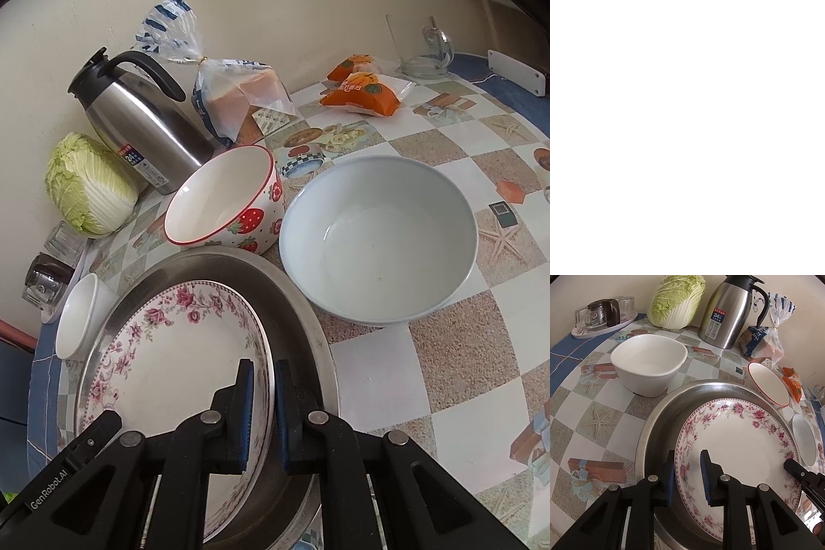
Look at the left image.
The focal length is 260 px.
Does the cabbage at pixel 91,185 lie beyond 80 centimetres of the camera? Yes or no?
no
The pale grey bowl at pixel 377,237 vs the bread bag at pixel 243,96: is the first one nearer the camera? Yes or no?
yes
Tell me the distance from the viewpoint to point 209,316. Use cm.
approx. 17.2 centimetres
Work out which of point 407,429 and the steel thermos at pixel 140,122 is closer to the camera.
point 407,429
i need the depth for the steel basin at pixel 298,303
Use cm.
approx. 12.5 centimetres
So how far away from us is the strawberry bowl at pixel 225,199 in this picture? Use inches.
approx. 10.6 inches
